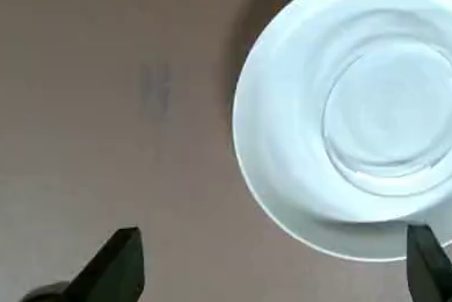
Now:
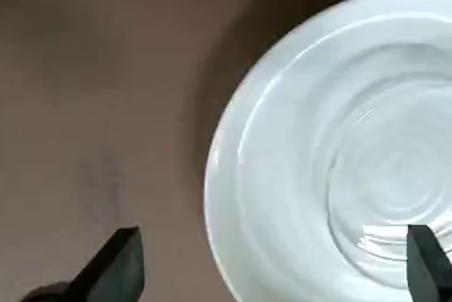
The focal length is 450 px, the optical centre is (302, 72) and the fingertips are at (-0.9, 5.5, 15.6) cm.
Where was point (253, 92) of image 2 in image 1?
[275, 35]
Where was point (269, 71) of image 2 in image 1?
[289, 20]
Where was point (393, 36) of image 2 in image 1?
[383, 3]
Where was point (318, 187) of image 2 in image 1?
[317, 113]
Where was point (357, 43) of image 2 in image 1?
[355, 6]
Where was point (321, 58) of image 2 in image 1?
[328, 14]
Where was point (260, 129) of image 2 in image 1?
[278, 63]
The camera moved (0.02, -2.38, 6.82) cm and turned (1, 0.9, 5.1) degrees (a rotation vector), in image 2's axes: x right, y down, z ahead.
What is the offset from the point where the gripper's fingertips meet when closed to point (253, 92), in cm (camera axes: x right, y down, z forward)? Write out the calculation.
Same point in image 1: (275, 35)
Lens distortion: small
Corrected for the turn = (275, 35) rotated by (-1, -0.9, -5.1) degrees = (265, 46)
Disparity in y = 46 - 92 = -46 px
Pixels from centre = 46 - 72 = -26 px
Depth = (focal length * move down - pixels from centre * move ahead) / disparity = (450 * (-2.38) - (-26) * 6.82) / (-46) = (-1071 - (-177.32)) / (-46) = -893.68 / (-46) = 19.4 cm
Right of the camera = (x - centre x) * depth / focal length = (253 - 302) * 19.4 / 450 = -2.1 cm
Down from the camera = (y - centre y) * depth / focal length = (92 - 72) * 19.4 / 450 = 0.9 cm
Offset = (right, down, depth) - fingertips = (-2.1, 0.9, 19.4) - (-0.9, 5.5, 15.6) = (-1.2, -4.6, 3.8) cm
Between the fingers? no
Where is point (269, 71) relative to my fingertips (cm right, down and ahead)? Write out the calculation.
Same point in image 1: (289, 20)
Lens distortion: small
Corrected for the turn = (289, 20) rotated by (-1, -0.9, -5.1) degrees = (278, 30)
Disparity in y = 30 - 71 = -41 px
Pixels from centre = 30 - 72 = -42 px
Depth = (focal length * move down - pixels from centre * move ahead) / disparity = (450 * (-2.38) - (-42) * 6.82) / (-41) = (-1071 - (-286.44)) / (-41) = -784.56 / (-41) = 19.1 cm
Right of the camera = (x - centre x) * depth / focal length = (269 - 302) * 19.1 / 450 = -1.4 cm
Down from the camera = (y - centre y) * depth / focal length = (71 - 72) * 19.1 / 450 = 0.0 cm
Offset = (right, down, depth) - fingertips = (-1.4, 0.0, 19.1) - (-0.9, 5.5, 15.6) = (-0.5, -5.5, 3.5) cm
Between the fingers? no
